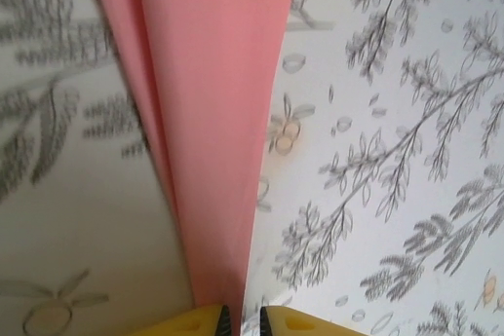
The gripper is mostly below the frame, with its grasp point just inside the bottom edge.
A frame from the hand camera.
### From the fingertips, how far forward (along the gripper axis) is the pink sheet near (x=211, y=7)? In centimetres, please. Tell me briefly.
Something like 1.3 cm.

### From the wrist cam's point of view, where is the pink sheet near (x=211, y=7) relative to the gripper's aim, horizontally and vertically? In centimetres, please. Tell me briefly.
Roughly 0.7 cm to the left and 7.0 cm up.

